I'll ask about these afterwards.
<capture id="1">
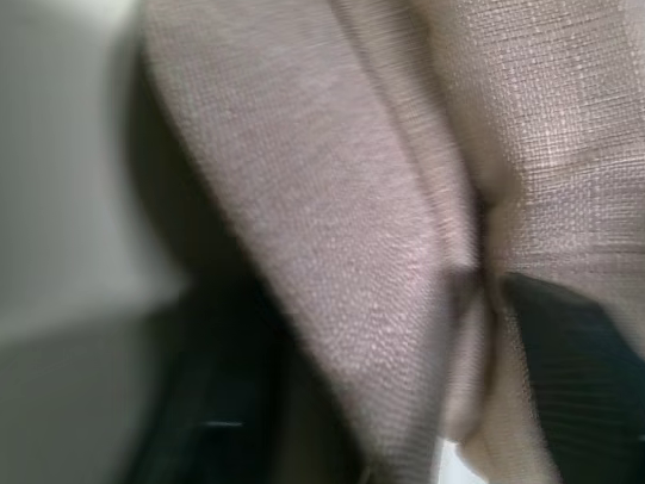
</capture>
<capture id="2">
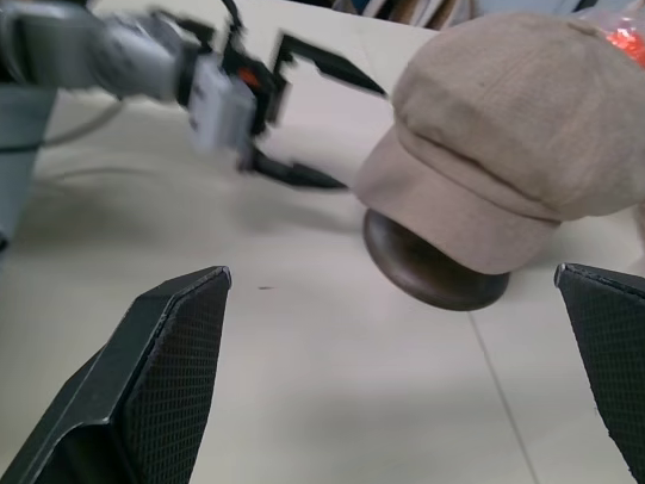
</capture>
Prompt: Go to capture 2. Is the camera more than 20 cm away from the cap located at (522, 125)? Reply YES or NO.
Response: YES

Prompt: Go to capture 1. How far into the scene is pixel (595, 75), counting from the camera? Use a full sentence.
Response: The distance between the camera and pixel (595, 75) comes out to 9 cm.

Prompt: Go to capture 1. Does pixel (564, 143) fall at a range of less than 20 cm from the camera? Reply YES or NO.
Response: YES

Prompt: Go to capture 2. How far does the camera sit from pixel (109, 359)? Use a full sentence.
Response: The estimated depth of pixel (109, 359) from the camera is 6 cm.

